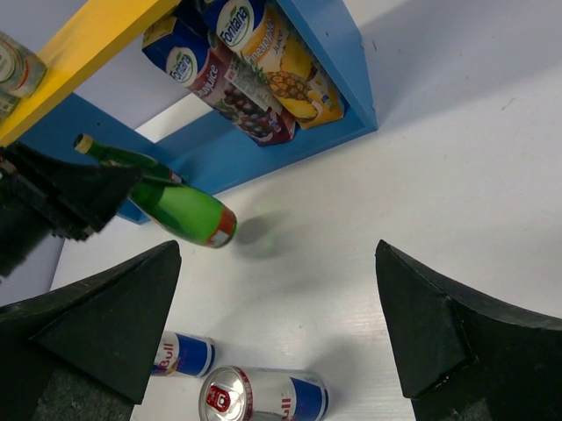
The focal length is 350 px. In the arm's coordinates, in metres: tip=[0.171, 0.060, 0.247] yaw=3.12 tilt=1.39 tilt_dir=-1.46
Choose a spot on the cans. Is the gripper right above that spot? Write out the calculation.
Cans: at (263, 396)
Where the gripper would land: (427, 325)
Offset right in the picture ≈ -0.107 m
Offset up in the picture ≈ -0.060 m
Picture right, in the arm's axes = (cos(yaw), sin(yaw)) = (cos(3.12), sin(3.12)) = (-1.000, 0.022)
Picture up, in the arm's axes = (-sin(yaw), cos(yaw)) = (-0.022, -1.000)
Move = offset right * picture right + offset up * picture up = -0.107 * (-1.000, 0.022) + (-0.060) * (-0.022, -1.000) = (0.108, 0.058) m
Goal = tip + move = (0.171, 0.060) + (0.108, 0.058) = (0.279, 0.118) m
Distance to move = sqrt(0.108^2 + 0.058^2) = 0.123 m
Lined up (within 0.02 m)? 0.123 >= 0.02, so no
